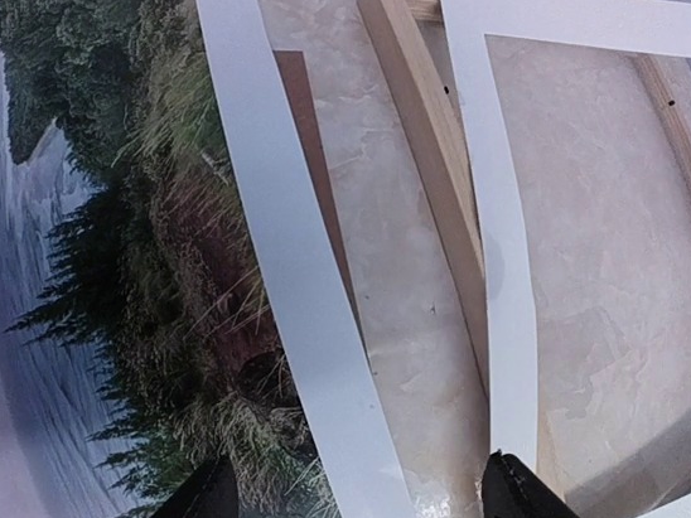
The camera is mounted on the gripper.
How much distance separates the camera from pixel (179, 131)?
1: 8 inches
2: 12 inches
1: 8 inches
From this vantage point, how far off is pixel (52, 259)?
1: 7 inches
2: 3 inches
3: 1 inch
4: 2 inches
1: 7 inches
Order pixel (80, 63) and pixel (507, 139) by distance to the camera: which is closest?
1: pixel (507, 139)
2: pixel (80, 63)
2: pixel (80, 63)
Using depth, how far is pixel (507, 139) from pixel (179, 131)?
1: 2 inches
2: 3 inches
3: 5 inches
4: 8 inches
4: 8 inches
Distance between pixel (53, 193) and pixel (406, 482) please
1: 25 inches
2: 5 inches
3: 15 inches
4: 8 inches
4: 8 inches
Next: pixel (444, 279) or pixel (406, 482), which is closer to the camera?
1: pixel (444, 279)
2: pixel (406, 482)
2: pixel (406, 482)
